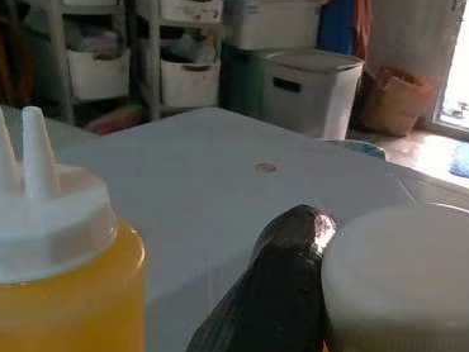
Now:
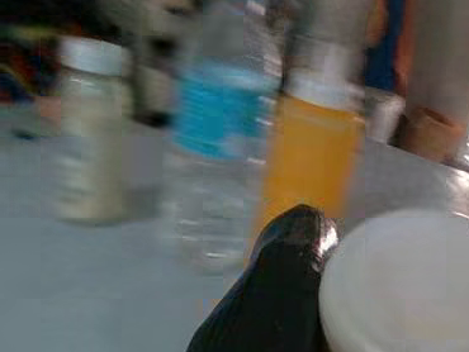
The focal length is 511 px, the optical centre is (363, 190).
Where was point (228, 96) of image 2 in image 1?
out of view
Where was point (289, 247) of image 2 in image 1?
on the gripper
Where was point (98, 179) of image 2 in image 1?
out of view
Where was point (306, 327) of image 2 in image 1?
on the gripper
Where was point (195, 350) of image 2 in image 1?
on the gripper
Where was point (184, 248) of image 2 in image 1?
out of view
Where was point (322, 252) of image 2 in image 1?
on the gripper
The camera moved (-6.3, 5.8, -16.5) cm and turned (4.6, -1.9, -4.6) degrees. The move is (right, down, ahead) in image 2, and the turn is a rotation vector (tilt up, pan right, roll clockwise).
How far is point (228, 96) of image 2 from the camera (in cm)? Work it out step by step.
Match in image 1: out of view, so can't triangulate
Depth ~ 30.8 cm
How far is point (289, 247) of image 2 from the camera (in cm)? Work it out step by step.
Match in image 1: it moves with the camera, so can't triangulate
Depth ~ 7.3 cm
